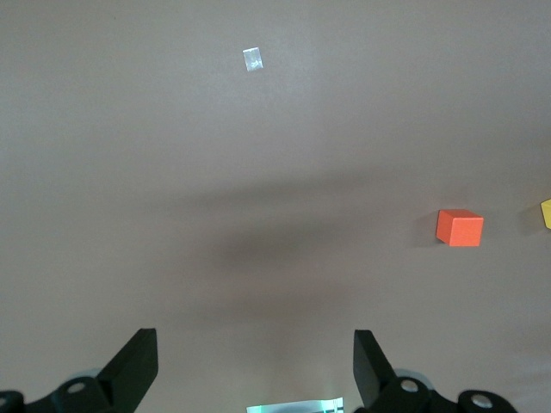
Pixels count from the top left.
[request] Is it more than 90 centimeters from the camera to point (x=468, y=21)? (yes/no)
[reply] No
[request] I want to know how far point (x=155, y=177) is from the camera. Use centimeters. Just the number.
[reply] 53.5
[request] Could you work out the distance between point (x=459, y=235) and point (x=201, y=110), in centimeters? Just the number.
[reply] 45.2
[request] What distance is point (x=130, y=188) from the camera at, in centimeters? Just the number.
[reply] 53.9
